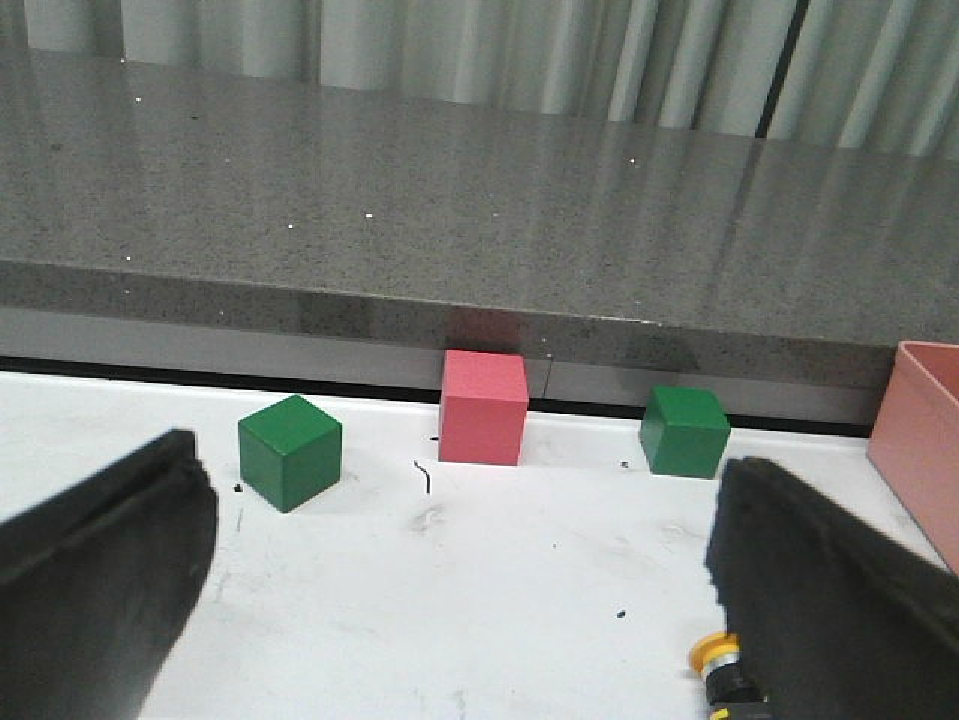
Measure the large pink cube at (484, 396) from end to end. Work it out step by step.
Actual span ≈ 8.1 cm
Edge pixels: (479, 462), (488, 353)
Apparent span = sqrt((488 - 479)^2 + (462 - 353)^2) = 109 px
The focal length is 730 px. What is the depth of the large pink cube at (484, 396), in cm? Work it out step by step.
Depth = focal length * actual span / apparent span = 730 * 8.1 / 109 = 54.2 cm
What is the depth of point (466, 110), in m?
1.06
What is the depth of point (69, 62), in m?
1.00
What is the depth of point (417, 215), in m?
0.69
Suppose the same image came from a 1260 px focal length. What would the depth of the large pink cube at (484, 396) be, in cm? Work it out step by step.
Depth = focal length * actual span / apparent span = 1260 * 8.1 / 109 = 93.6 cm
